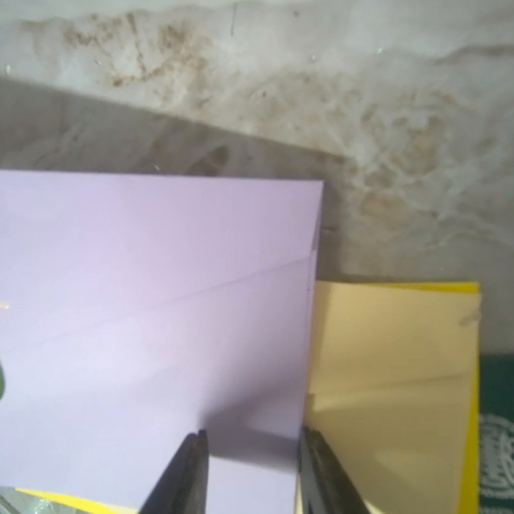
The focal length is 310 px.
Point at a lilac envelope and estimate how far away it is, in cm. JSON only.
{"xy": [132, 289], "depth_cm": 9.3}
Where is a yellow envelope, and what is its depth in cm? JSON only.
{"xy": [394, 358], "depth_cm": 8.0}
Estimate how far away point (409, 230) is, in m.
0.076
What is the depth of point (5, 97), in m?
0.123
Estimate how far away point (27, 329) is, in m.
0.104
